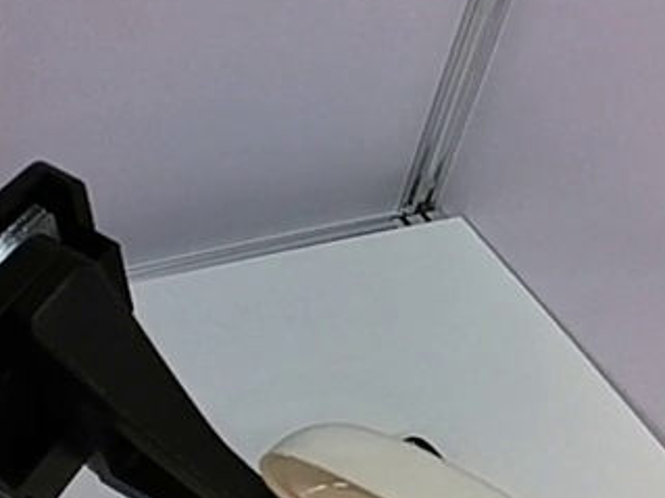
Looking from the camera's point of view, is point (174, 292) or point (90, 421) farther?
point (174, 292)

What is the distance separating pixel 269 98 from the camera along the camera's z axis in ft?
2.183

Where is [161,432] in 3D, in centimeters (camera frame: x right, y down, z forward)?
(-3.1, 3.2, 12.3)

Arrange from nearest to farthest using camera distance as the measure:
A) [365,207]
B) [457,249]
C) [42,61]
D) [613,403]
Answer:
[42,61], [613,403], [457,249], [365,207]

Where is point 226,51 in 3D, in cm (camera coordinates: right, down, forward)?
(-9.5, -17.3, 60.6)

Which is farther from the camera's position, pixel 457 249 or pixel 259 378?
pixel 457 249

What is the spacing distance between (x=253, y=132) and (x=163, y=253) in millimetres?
158

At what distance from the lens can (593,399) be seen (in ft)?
2.076

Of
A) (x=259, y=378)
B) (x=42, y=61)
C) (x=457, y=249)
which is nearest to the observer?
(x=42, y=61)

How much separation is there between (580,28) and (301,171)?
31.9cm

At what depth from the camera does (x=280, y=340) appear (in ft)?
2.028

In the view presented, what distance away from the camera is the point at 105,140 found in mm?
604

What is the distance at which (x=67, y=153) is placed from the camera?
1.939ft

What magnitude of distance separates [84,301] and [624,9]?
0.575 m

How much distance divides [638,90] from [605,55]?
0.049 meters

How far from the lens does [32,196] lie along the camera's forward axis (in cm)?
14.9

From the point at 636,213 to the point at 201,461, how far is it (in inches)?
22.23

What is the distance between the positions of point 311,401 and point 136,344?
1.504 feet

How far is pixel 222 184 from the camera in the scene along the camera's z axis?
708 mm

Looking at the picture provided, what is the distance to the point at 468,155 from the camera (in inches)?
30.99

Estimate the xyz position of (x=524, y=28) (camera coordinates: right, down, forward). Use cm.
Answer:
(18.9, -22.4, 67.5)

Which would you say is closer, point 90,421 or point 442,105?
point 90,421

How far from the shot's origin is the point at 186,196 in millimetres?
695
